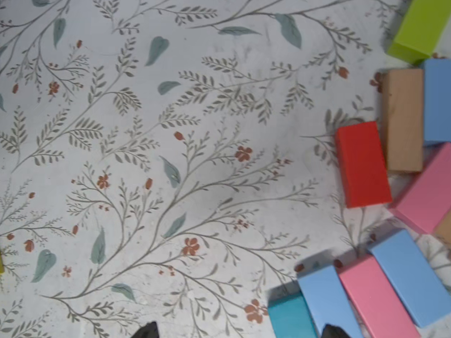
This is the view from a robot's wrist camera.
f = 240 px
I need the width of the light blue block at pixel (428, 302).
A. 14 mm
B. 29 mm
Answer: B.
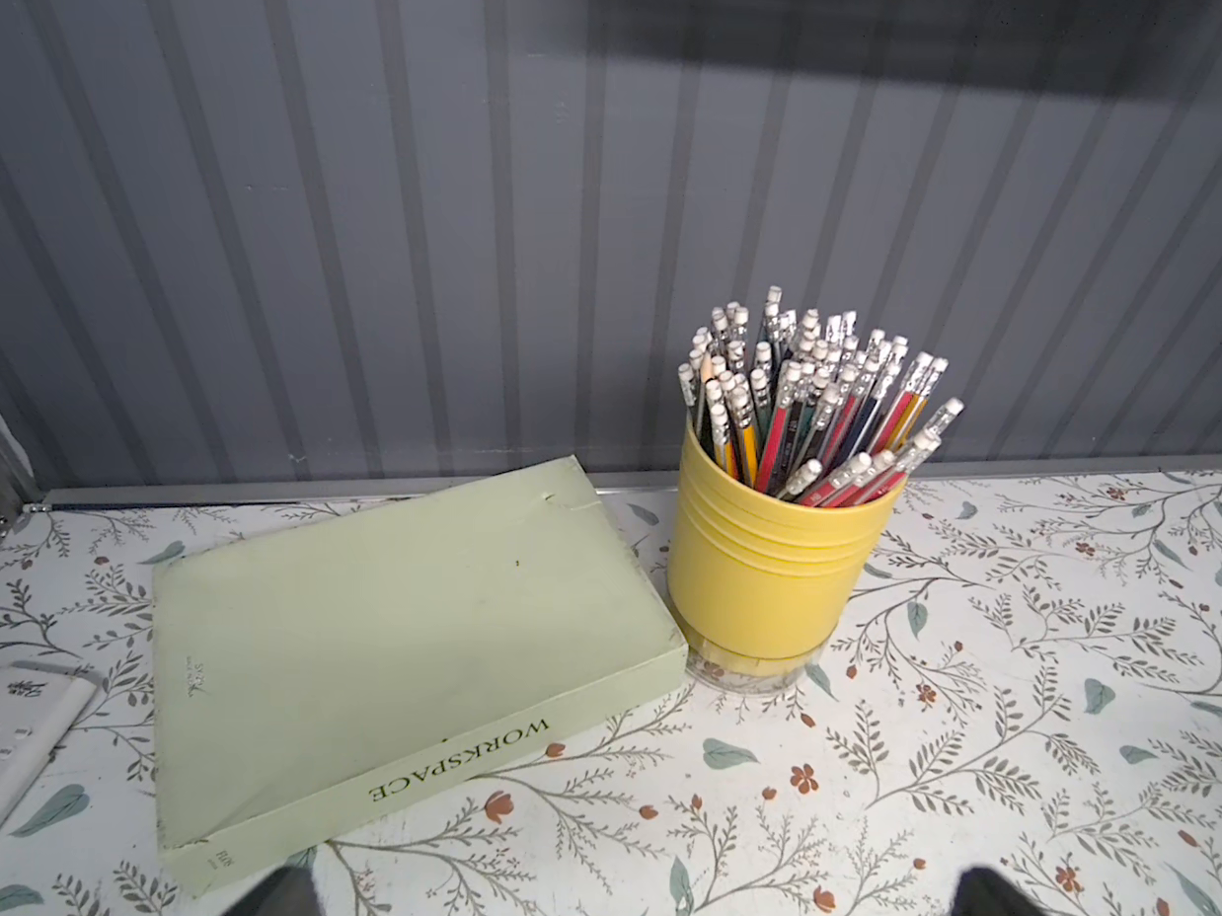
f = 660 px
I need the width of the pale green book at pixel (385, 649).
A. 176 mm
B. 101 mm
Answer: A.
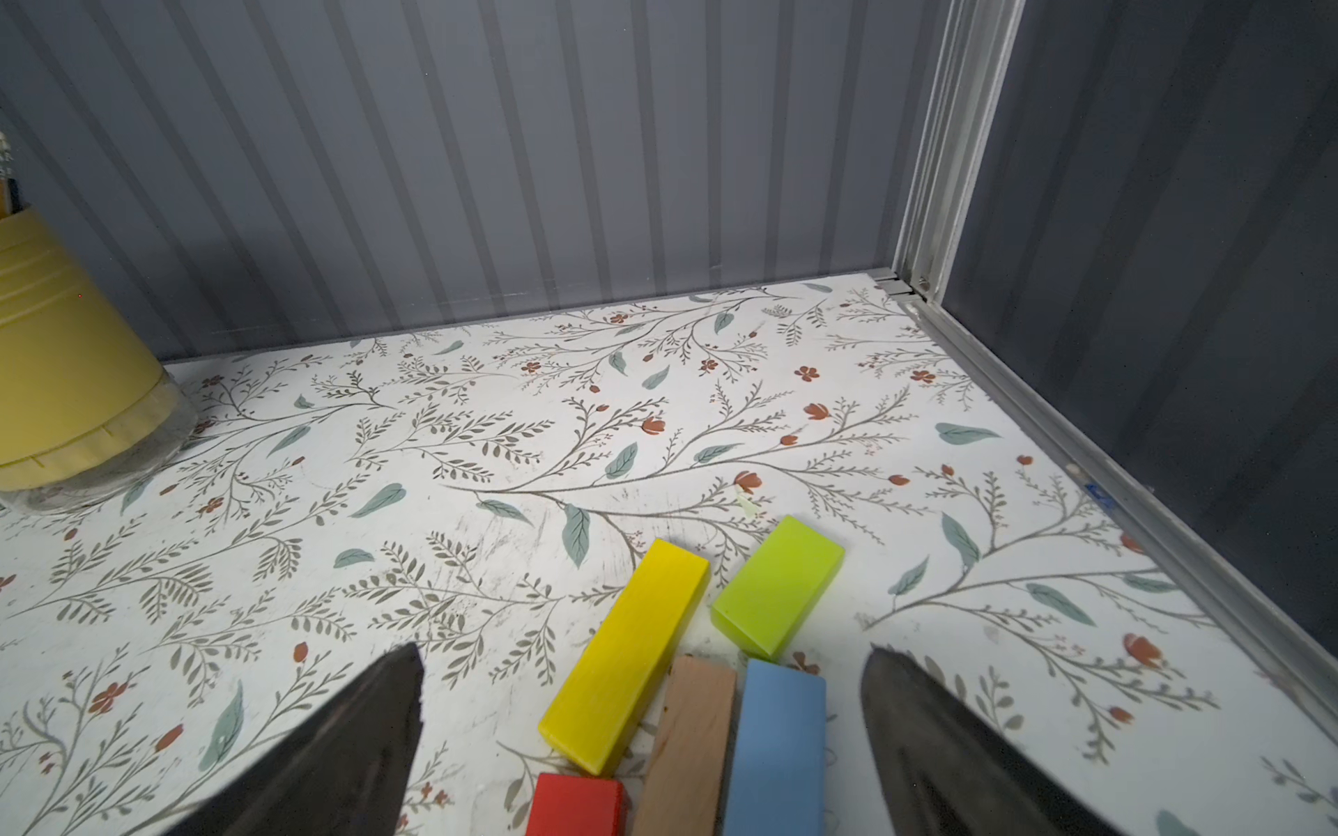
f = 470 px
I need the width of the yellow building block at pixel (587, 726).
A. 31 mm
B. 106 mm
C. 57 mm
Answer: A.
